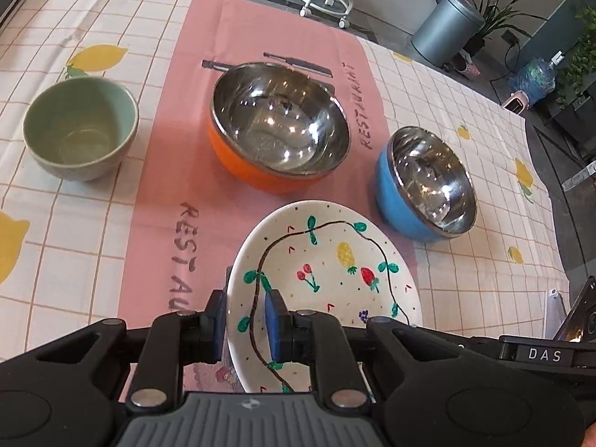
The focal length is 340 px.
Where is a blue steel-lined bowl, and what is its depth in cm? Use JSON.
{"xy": [425, 182], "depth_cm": 34.5}
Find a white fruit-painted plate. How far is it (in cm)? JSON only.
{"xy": [322, 278], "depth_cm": 19.1}
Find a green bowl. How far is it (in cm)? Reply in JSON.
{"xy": [80, 134], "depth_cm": 28.1}
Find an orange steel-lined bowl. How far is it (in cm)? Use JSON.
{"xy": [279, 127], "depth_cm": 31.3}
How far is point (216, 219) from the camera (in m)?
0.297
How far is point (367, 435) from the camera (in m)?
0.048
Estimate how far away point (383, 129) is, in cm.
42.8
